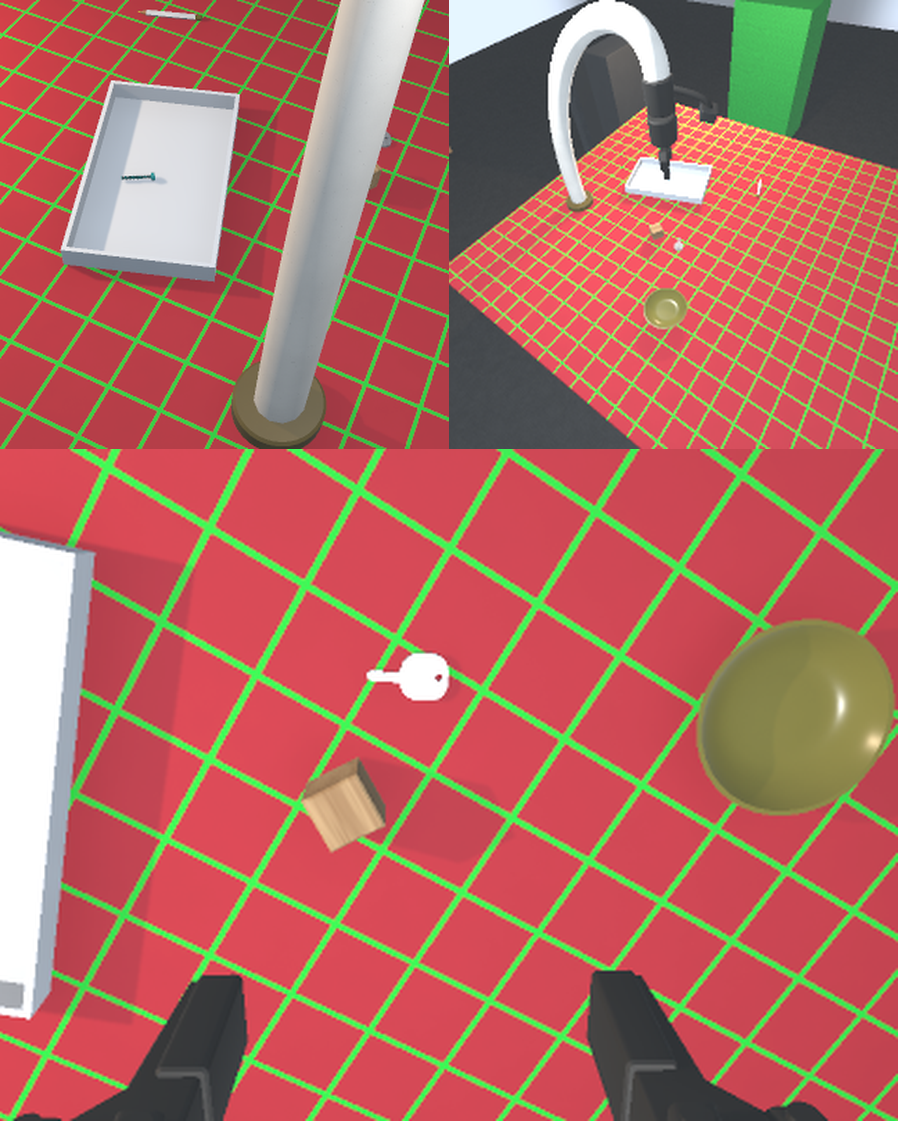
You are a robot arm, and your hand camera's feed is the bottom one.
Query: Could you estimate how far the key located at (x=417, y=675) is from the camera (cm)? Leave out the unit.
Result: 41.4
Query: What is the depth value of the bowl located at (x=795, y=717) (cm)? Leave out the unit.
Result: 44.0
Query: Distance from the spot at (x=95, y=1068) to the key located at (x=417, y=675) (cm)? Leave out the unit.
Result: 32.7
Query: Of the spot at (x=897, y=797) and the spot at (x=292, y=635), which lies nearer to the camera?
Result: spot at (x=292, y=635)
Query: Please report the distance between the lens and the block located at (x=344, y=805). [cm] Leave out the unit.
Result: 40.3
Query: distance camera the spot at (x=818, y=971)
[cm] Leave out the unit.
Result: 50.4
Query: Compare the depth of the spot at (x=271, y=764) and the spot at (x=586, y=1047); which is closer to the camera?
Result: spot at (x=271, y=764)
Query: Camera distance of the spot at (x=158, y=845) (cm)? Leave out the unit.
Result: 43.8
